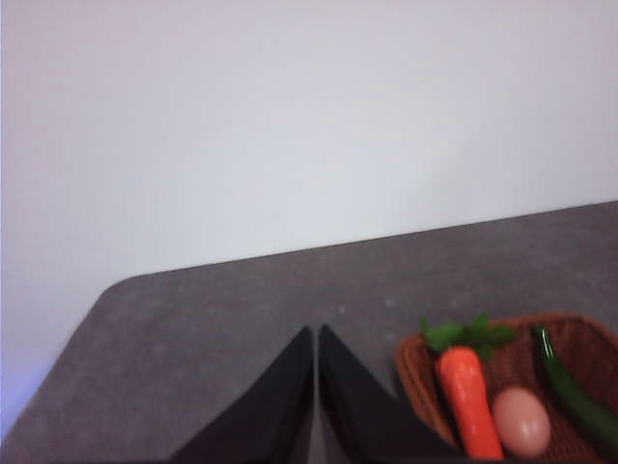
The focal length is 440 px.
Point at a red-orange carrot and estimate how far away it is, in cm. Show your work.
Pixel: (458, 366)
Endpoints: (452, 409), (486, 400)
Span in the image = sqrt((486 - 452)**2 + (409 - 400)**2) = 35 px
Actual span ~ 2.9 cm
Distance = focal length * actual span / span in the image = 440 * 2.9 / 35 = 36.5 cm
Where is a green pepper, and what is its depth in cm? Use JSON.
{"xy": [597, 422], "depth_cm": 34.6}
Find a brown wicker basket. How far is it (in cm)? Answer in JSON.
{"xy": [586, 347], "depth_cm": 40.9}
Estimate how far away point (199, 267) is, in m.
0.773
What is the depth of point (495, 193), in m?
0.766
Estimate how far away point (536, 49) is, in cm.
67.2
